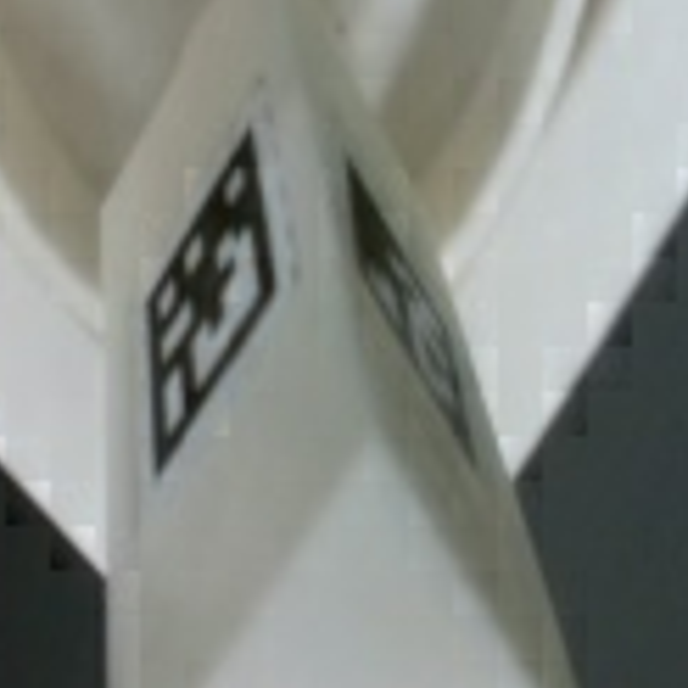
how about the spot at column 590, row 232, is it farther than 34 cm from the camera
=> No.
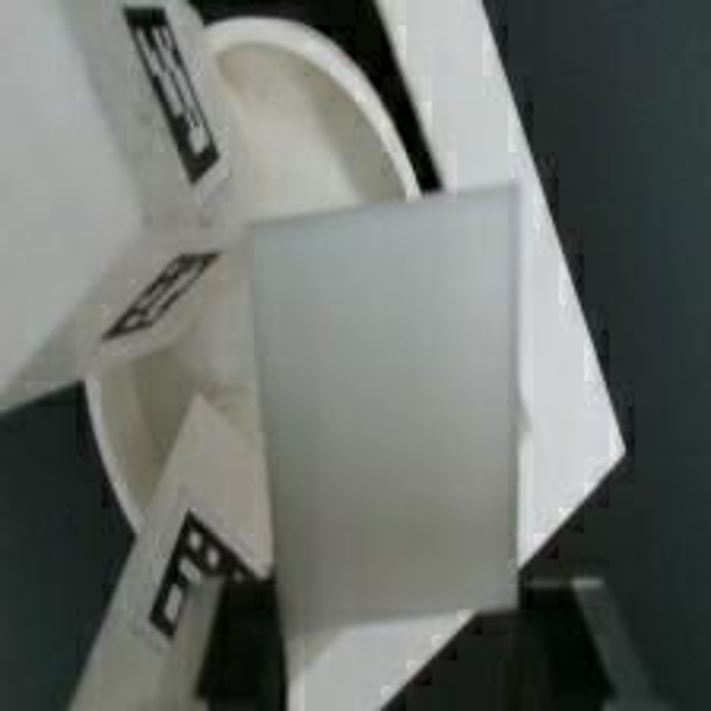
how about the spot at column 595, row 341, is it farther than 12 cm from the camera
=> Yes.
